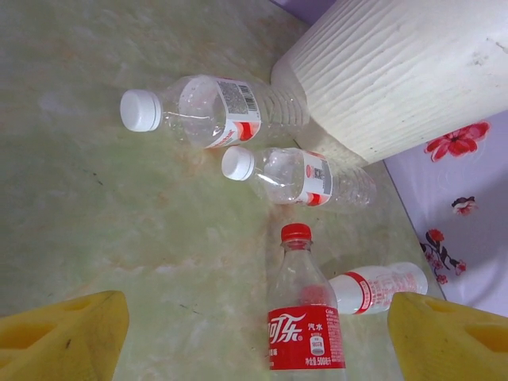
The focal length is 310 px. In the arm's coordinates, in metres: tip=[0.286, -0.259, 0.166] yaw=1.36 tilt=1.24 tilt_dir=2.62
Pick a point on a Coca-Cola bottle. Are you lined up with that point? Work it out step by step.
Coca-Cola bottle: pixel (304, 327)
Where the gripper would land, going straight down: (90, 342)
Error right in the image ≈ 0.139 m
Error up in the image ≈ 0.023 m
Image right, in the arm's axes = (cos(yaw), sin(yaw)) = (cos(1.36), sin(1.36)) = (0.209, 0.978)
Image up, in the arm's axes = (-sin(yaw), cos(yaw)) = (-0.978, 0.209)
Move = error right · image right + error up · image up = 0.139 · (0.209, 0.978) + 0.023 · (-0.978, 0.209) = (0.007, 0.141) m
New position = tip + move = (0.286, -0.259) + (0.007, 0.141) = (0.293, -0.118) m
Length of the move = √(0.007² + 0.141²) = 0.141 m
Lined up (within 0.02 m)? 0.141 ≥ 0.02, so no
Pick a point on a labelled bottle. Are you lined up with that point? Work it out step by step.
Labelled bottle: pixel (209, 111)
Where the gripper would land, going straight down: (90, 342)
Error right in the image ≈ 0.024 m
Error up in the image ≈ 0.177 m
Image right, in the arm's axes = (cos(yaw), sin(yaw)) = (cos(1.36), sin(1.36)) = (0.209, 0.978)
Image up, in the arm's axes = (-sin(yaw), cos(yaw)) = (-0.978, 0.209)
Move = error right · image right + error up · image up = 0.024 · (0.209, 0.978) + 0.177 · (-0.978, 0.209) = (-0.168, 0.060) m
New position = tip + move = (0.286, -0.259) + (-0.168, 0.060) = (0.118, -0.199) m
Length of the move = √((-0.168)² + 0.060²) = 0.178 m
Lined up (within 0.02 m)? 0.178 ≥ 0.02, so no
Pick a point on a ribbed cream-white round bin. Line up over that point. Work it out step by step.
Ribbed cream-white round bin: pixel (394, 75)
Where the gripper would land, going straight down: (90, 342)
Error right in the image ≈ 0.184 m
Error up in the image ≈ 0.273 m
Image right, in the arm's axes = (cos(yaw), sin(yaw)) = (cos(1.36), sin(1.36)) = (0.209, 0.978)
Image up, in the arm's axes = (-sin(yaw), cos(yaw)) = (-0.978, 0.209)
Move = error right · image right + error up · image up = 0.184 · (0.209, 0.978) + 0.273 · (-0.978, 0.209) = (-0.229, 0.237) m
New position = tip + move = (0.286, -0.259) + (-0.229, 0.237) = (0.057, -0.022) m
Length of the move = √((-0.229)² + 0.237²) = 0.330 m
Lined up to begin with (within 0.02 m)? 0.330 ≥ 0.02, so no
